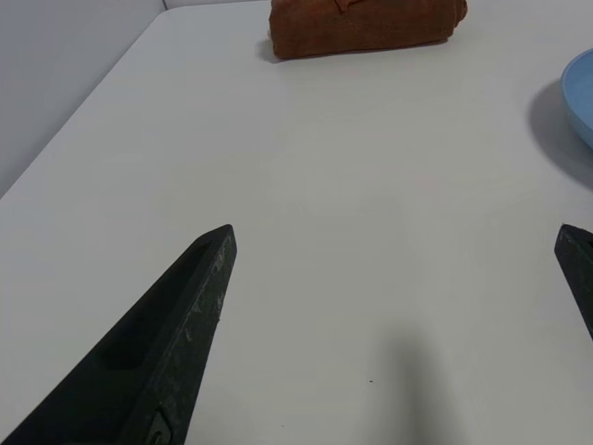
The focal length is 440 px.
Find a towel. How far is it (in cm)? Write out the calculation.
Location: (316, 26)
Edges: (270, 29), (453, 29)
Apparent span = 453 − 270 = 183 px
Physical span ≈ 16.7 cm
Depth = focal length × physical span / apparent span = 440 × 16.7 / 183 = 40.2 cm
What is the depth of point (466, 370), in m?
0.185
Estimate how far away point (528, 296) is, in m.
0.209
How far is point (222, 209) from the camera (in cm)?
27.0
